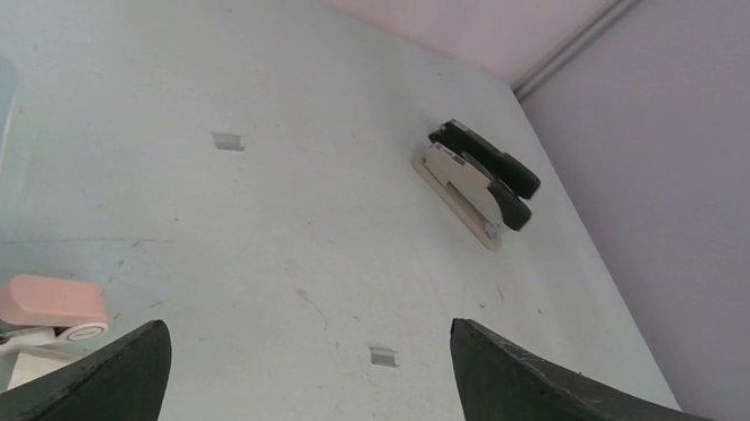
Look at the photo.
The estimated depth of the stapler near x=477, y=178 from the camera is 57 cm.
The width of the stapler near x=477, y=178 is 10 cm.
